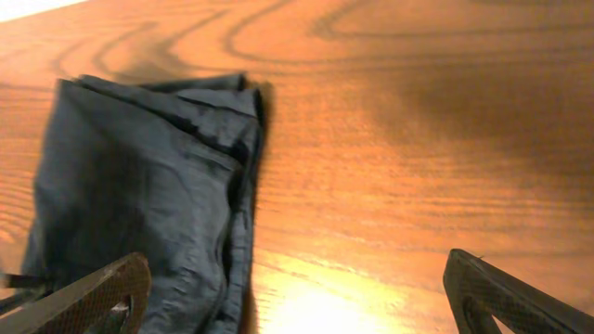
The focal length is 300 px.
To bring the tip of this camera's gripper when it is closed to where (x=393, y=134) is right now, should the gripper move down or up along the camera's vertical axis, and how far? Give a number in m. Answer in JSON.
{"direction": "up", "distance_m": 0.061}

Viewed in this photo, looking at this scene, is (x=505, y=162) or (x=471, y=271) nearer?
(x=471, y=271)

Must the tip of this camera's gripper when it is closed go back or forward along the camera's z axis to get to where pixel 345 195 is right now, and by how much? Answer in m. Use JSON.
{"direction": "forward", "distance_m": 0.161}

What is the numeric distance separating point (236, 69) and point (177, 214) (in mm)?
163

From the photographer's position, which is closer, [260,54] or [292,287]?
[292,287]

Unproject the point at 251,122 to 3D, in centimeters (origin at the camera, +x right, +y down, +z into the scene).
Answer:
(-4.1, -4.1, 28.9)

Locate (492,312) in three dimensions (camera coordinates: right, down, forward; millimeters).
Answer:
(48, 35, 72)

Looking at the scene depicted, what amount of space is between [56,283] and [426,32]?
458mm

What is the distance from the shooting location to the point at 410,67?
0.25 m

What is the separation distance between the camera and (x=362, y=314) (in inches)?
9.29

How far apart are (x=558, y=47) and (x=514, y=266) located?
16.2 centimetres

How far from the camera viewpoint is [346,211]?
25.3 centimetres

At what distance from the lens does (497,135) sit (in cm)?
22.3

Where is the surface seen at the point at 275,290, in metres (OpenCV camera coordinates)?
(-0.017, 0.110, 0.263)

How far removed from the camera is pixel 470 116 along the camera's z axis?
23.2 centimetres

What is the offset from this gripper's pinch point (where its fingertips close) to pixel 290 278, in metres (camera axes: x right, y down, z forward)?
(-0.003, 0.063, 0.166)

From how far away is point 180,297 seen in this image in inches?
11.30

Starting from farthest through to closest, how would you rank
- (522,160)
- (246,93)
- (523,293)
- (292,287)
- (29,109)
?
(29,109), (246,93), (292,287), (522,160), (523,293)

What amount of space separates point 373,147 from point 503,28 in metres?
0.14

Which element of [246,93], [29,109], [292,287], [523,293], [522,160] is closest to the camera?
[523,293]

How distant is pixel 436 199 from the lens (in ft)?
0.76

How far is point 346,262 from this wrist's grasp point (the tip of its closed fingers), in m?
0.16

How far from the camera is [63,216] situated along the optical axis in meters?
0.34

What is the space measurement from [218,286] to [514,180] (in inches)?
10.12

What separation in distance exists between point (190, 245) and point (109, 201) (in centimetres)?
11.9

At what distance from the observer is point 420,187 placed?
0.776 feet
